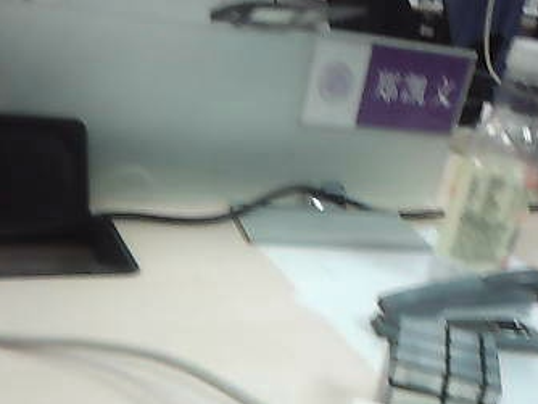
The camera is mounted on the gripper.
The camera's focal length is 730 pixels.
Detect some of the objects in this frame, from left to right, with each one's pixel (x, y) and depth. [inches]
black cable: [342, 200]; 29.5 in
purple and white name card: [355, 81]; 27.5 in

